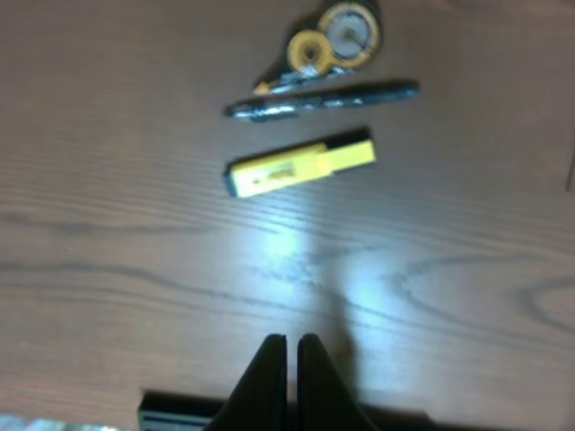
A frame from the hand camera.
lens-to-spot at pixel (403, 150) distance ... 29.6 cm
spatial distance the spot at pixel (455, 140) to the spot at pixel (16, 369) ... 48.8 cm
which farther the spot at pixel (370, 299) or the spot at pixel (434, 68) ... the spot at pixel (370, 299)
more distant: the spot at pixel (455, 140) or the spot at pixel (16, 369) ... the spot at pixel (16, 369)
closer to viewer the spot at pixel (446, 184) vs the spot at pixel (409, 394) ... the spot at pixel (446, 184)
